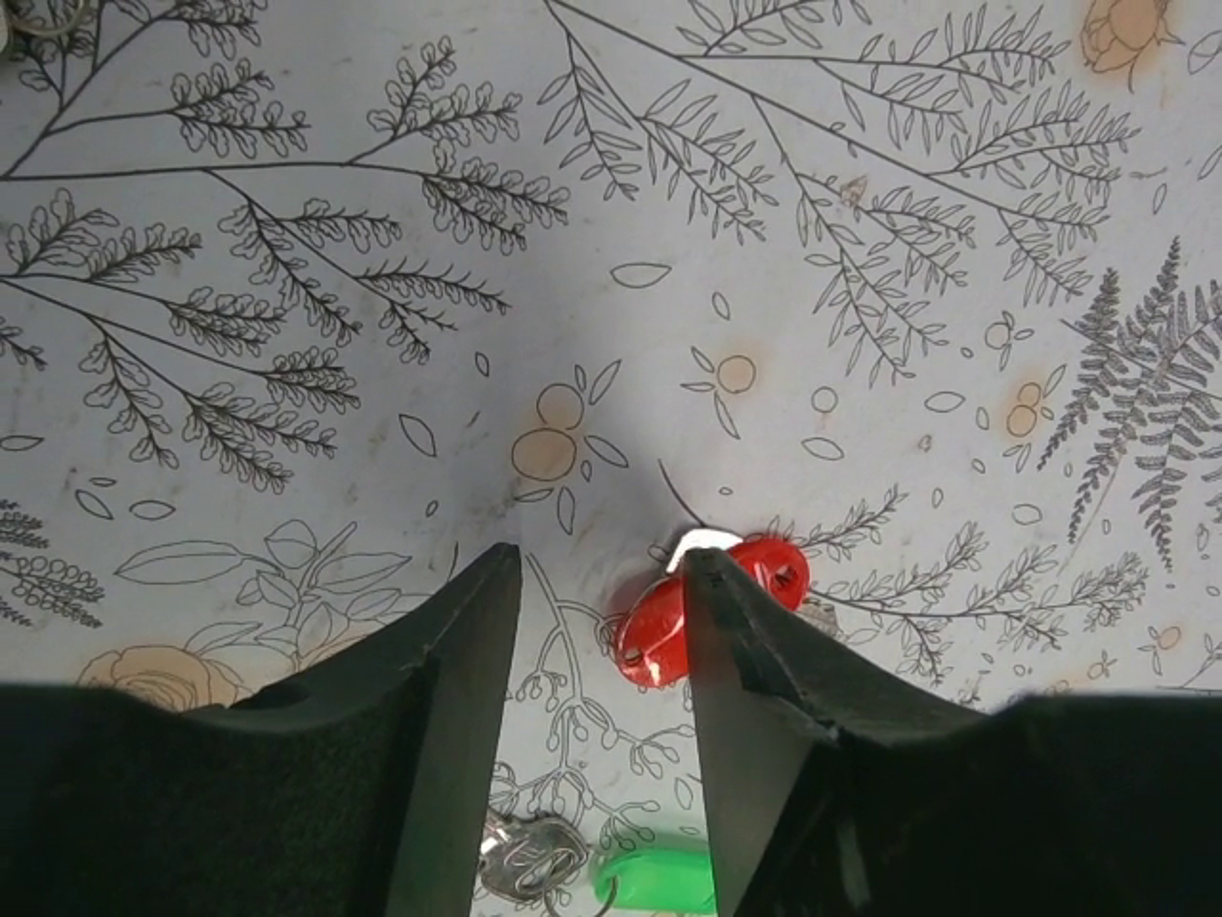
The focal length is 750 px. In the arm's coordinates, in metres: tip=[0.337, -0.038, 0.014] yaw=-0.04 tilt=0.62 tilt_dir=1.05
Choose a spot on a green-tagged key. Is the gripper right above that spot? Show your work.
Green-tagged key: pixel (655, 879)
Where the gripper would land: (587, 547)
Offset right in the image ≈ 0.016 m
Offset up in the image ≈ -0.092 m
Image right, in the arm's axes = (cos(yaw), sin(yaw)) = (cos(-0.04), sin(-0.04)) = (0.999, -0.040)
Image up, in the arm's axes = (-sin(yaw), cos(yaw)) = (0.040, 0.999)
Move = offset right × image right + offset up × image up = 0.016 × (0.999, -0.040) + (-0.092) × (0.040, 0.999) = (0.012, -0.093) m
Target = tip + move = (0.337, -0.038) + (0.012, -0.093) = (0.349, -0.131) m
Length of the move = √(0.012² + (-0.093)²) = 0.094 m
Lined up (within 0.02 m)? 0.094 ≥ 0.02, so no
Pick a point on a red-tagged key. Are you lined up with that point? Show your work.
Red-tagged key: pixel (652, 648)
Where the gripper would land: (587, 547)
Offset right in the image ≈ 0.011 m
Offset up in the image ≈ -0.022 m
Image right, in the arm's axes = (cos(yaw), sin(yaw)) = (cos(-0.04), sin(-0.04)) = (0.999, -0.040)
Image up, in the arm's axes = (-sin(yaw), cos(yaw)) = (0.040, 0.999)
Move = offset right × image right + offset up × image up = 0.011 × (0.999, -0.040) + (-0.022) × (0.040, 0.999) = (0.010, -0.022) m
Target = tip + move = (0.337, -0.038) + (0.010, -0.022) = (0.347, -0.060) m
Length of the move = √(0.010² + (-0.022)²) = 0.024 m
Lined up (within 0.02 m)? 0.024 ≥ 0.02, so no
